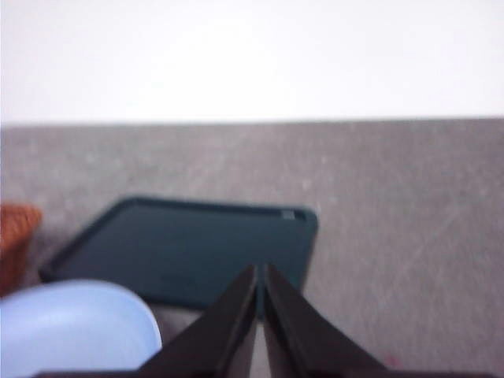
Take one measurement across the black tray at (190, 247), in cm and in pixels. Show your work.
True size ≈ 26.6 cm
Opposite edges: (64, 246), (310, 262)
Size in the image = √((310 − 64)² + (262 − 246)²) = 247 px
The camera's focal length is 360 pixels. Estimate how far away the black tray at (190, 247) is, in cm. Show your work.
Depth = focal length × true size ÷ size in the image = 360 × 26.6 ÷ 247 = 38.8 cm
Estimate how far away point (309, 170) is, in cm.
52.4
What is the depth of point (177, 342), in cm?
7.4
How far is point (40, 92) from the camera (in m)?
0.858
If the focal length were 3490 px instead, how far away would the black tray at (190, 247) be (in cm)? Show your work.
Depth = focal length × true size ÷ size in the image = 3490 × 26.6 ÷ 247 = 375.8 cm
